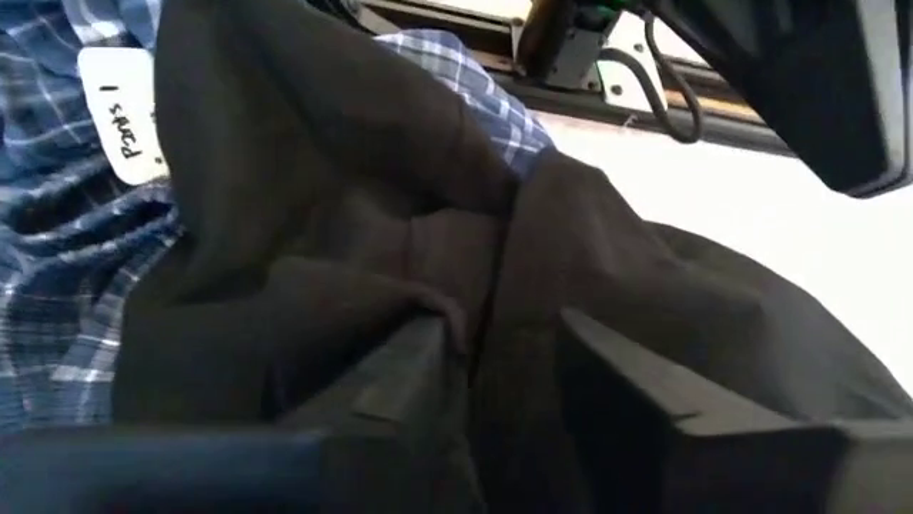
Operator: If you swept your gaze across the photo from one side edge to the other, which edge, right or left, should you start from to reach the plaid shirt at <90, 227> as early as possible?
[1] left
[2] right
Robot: 1
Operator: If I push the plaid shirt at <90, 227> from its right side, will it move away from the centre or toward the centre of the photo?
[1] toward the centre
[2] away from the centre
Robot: 2
